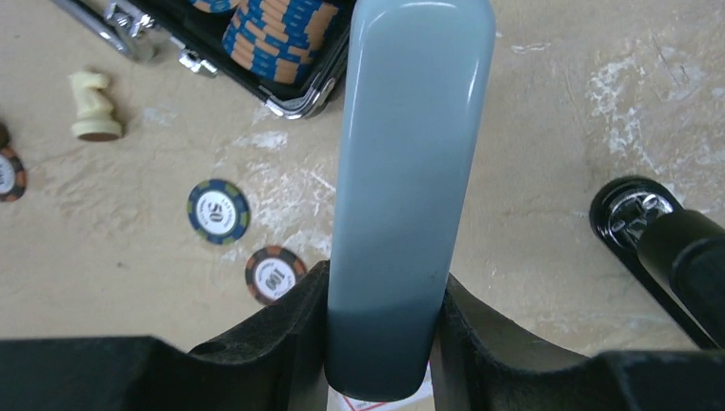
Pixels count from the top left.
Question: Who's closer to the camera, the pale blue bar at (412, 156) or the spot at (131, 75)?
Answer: the pale blue bar at (412, 156)

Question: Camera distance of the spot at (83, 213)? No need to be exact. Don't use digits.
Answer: twenty-eight centimetres

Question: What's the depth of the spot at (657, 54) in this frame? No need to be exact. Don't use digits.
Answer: eighteen centimetres

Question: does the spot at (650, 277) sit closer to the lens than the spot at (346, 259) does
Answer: no

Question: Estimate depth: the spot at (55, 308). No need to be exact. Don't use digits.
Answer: thirty centimetres

